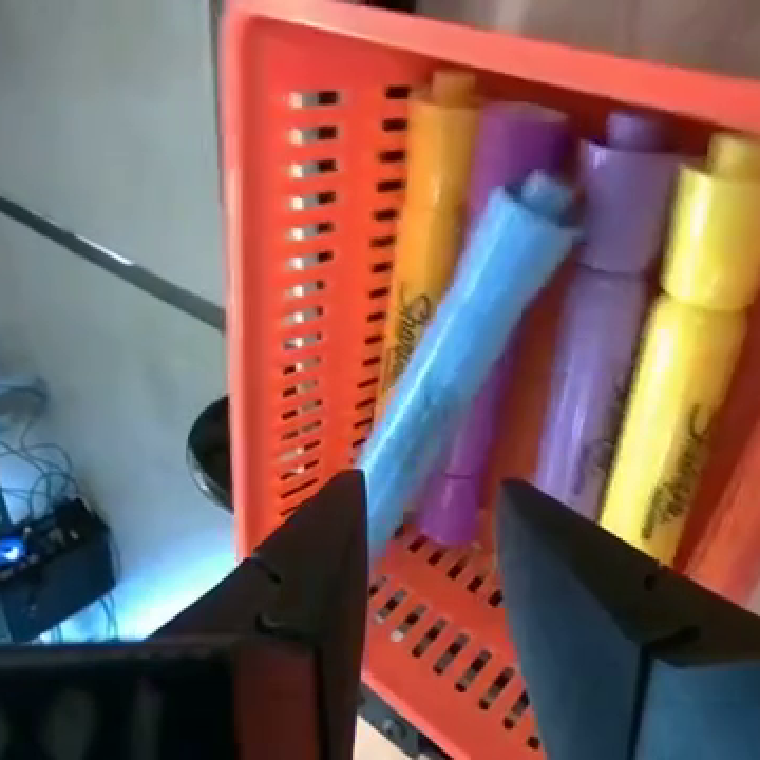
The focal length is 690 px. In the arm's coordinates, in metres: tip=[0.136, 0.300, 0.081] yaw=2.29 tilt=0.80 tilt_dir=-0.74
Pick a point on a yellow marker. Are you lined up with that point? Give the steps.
Yellow marker: pixel (737, 197)
Where the gripper would land if it went straight down: (615, 397)
Error right in the picture ≈ 0.019 m
Error up in the picture ≈ 0.044 m
Picture right, in the arm's axes = (cos(yaw), sin(yaw)) = (cos(2.29), sin(2.29)) = (-0.659, 0.752)
Picture up, in the arm's axes = (-sin(yaw), cos(yaw)) = (-0.752, -0.659)
Move = error right · picture right + error up · picture up = 0.019 · (-0.659, 0.752) + 0.044 · (-0.752, -0.659) = (-0.046, -0.015) m
Target = tip + move = (0.136, 0.300) + (-0.046, -0.015) = (0.090, 0.285) m
Length of the move = √((-0.046)² + (-0.015)²) = 0.048 m
Lined up (within 0.02 m)? 0.048 ≥ 0.02, so no
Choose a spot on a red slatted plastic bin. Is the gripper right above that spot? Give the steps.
Red slatted plastic bin: pixel (324, 60)
Where the gripper would land if it went straight down: (615, 397)
Error right in the picture ≈ -0.053 m
Error up in the picture ≈ 0.065 m
Picture right, in the arm's axes = (cos(yaw), sin(yaw)) = (cos(2.29), sin(2.29)) = (-0.659, 0.752)
Picture up, in the arm's axes = (-sin(yaw), cos(yaw)) = (-0.752, -0.659)
Move = error right · picture right + error up · picture up = -0.053 · (-0.659, 0.752) + 0.065 · (-0.752, -0.659) = (-0.014, -0.083) m
Target = tip + move = (0.136, 0.300) + (-0.014, -0.083) = (0.122, 0.217) m
Length of the move = √((-0.014)² + (-0.083)²) = 0.084 m
Lined up (within 0.02 m)? 0.084 ≥ 0.02, so no
